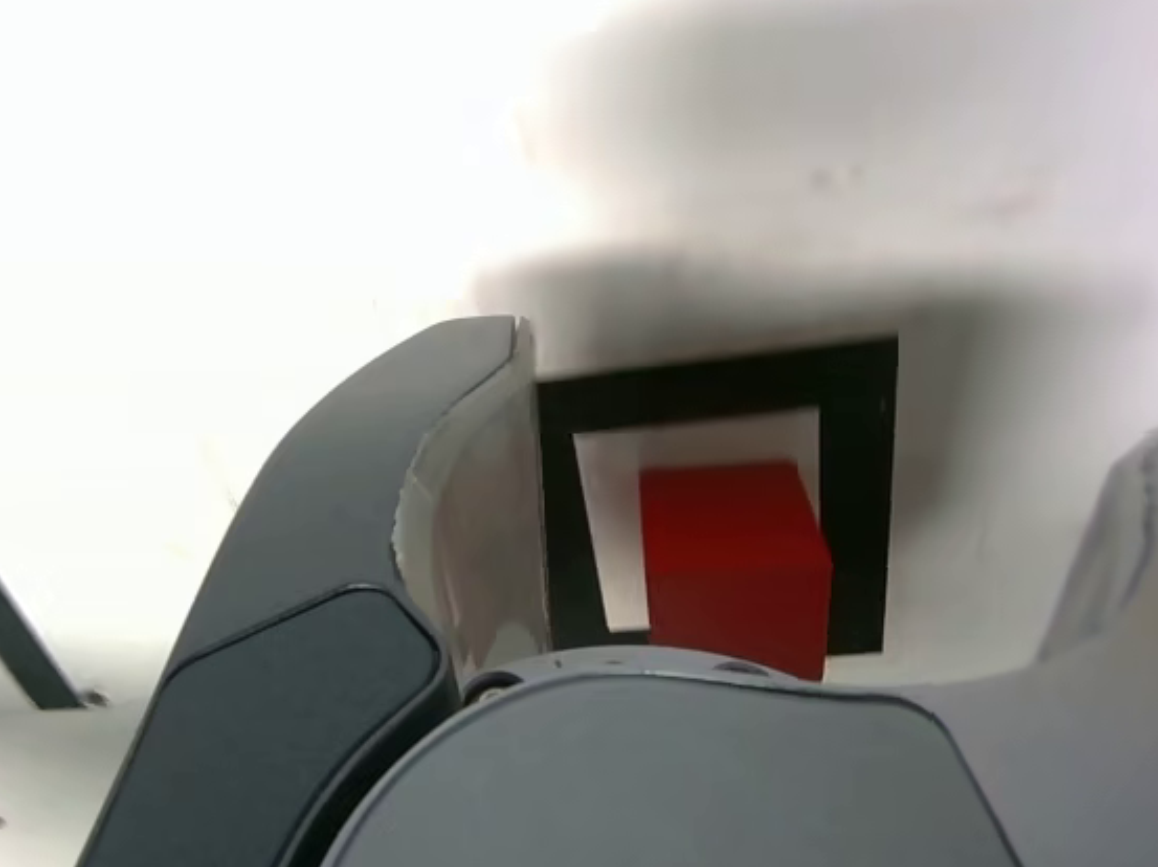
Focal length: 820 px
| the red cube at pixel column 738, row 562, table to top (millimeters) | 43 |
